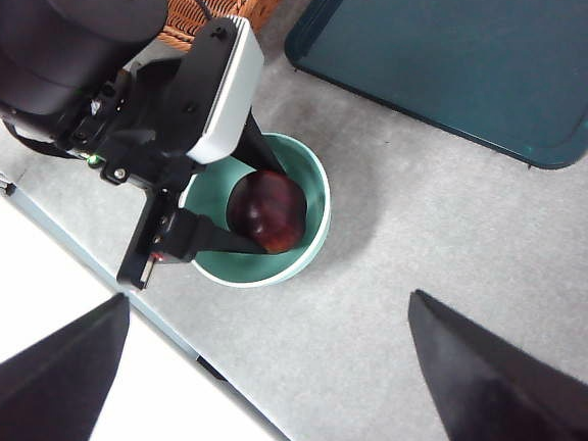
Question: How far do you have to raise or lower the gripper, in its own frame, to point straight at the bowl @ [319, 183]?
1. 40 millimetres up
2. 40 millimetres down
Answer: 2

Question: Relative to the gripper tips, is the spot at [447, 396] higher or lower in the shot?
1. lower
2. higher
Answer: 1

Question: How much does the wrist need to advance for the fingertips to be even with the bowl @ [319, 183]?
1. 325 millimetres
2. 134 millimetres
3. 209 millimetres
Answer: 3

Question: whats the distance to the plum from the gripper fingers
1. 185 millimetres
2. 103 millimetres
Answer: 1

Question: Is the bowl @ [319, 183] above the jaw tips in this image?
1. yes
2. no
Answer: 1

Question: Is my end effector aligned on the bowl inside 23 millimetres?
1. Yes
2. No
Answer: 2

